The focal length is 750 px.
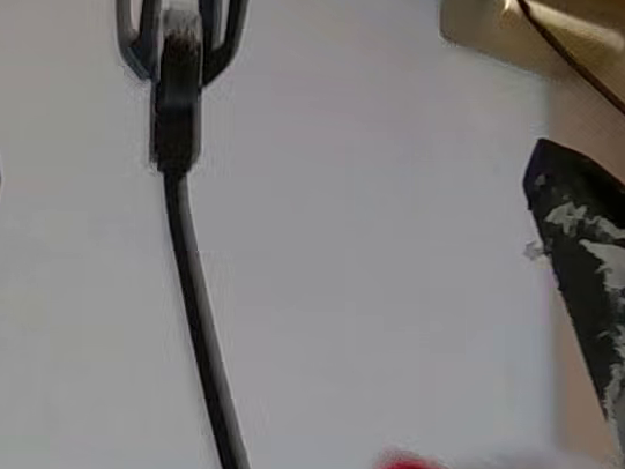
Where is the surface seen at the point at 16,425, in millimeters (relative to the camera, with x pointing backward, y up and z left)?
(-428, -113, 174)

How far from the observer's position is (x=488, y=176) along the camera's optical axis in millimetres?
620

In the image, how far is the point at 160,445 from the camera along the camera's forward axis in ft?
1.493

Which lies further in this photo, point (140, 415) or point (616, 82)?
point (616, 82)

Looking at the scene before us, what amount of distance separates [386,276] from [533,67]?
218 millimetres

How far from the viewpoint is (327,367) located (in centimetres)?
51.2

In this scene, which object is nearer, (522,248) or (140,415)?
(140,415)

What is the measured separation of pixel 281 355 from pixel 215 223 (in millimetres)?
99

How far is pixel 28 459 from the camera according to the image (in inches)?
16.70

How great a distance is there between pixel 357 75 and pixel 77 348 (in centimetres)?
30.7

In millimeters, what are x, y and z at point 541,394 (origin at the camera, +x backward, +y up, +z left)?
(-565, -111, -157)

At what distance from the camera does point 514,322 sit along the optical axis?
0.579 metres

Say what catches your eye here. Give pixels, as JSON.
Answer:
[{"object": "cable", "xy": [199, 325]}]

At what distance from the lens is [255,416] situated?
0.481 meters

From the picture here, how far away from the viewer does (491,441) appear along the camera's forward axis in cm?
53.7

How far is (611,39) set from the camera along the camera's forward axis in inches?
23.42

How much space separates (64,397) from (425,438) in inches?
9.34
